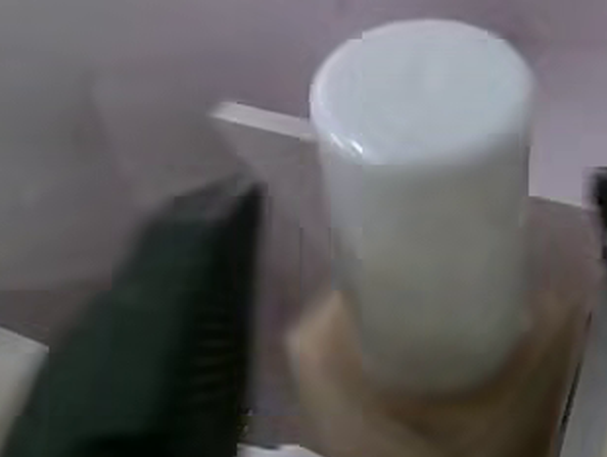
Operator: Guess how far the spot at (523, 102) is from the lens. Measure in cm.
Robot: 7.9
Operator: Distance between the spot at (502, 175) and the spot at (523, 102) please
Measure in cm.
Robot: 0.8
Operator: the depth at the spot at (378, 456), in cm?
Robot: 10.5
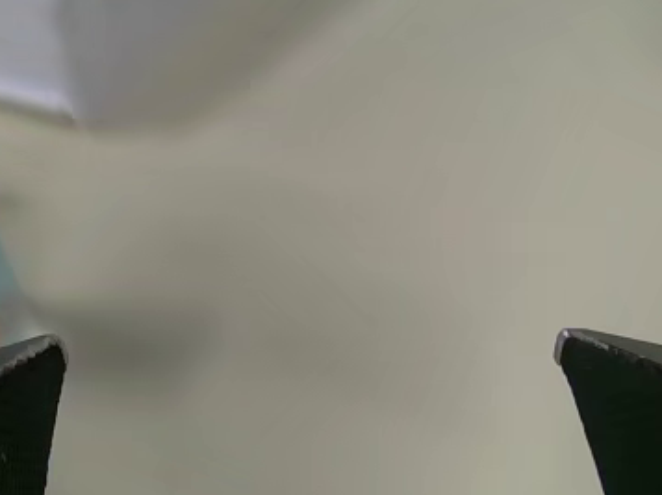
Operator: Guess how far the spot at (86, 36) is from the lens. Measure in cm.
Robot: 29.4
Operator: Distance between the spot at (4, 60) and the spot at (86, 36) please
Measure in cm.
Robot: 4.3
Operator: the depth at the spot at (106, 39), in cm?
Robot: 30.8
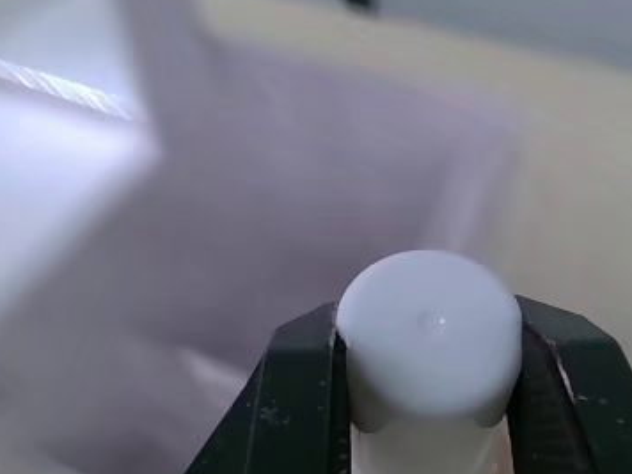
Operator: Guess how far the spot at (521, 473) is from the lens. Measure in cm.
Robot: 8.3
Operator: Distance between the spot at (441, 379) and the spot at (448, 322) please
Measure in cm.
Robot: 0.8
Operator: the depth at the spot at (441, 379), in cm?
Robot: 8.0
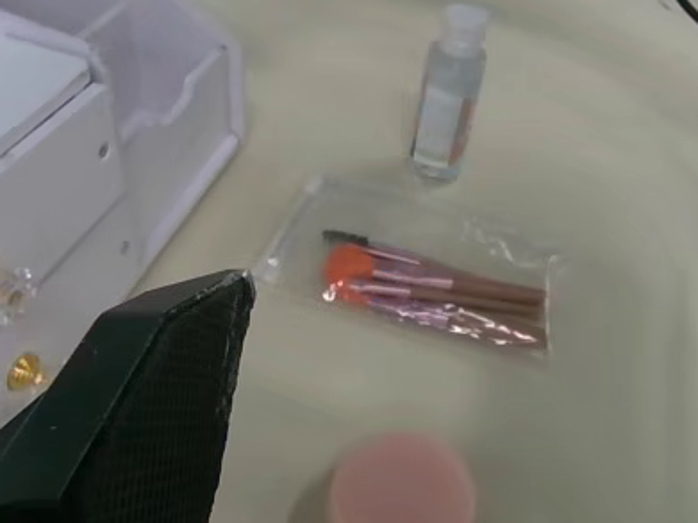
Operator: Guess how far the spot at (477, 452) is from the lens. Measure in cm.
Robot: 29.4
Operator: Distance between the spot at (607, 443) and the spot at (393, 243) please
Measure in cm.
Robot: 15.2
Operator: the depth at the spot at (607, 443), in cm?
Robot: 30.1
